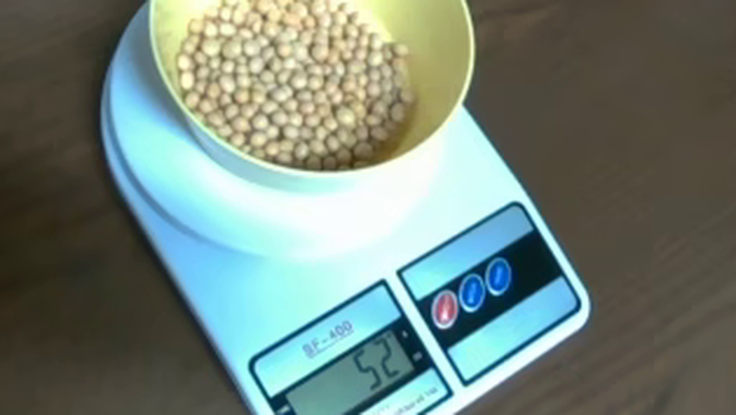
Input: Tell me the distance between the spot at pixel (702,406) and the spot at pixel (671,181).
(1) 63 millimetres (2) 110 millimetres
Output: (2)
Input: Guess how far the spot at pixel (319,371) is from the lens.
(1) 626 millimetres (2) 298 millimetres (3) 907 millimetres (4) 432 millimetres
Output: (2)
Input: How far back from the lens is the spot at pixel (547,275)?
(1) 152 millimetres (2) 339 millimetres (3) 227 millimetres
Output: (2)
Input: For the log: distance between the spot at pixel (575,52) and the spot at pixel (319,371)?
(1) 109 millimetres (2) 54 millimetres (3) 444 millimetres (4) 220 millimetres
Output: (4)
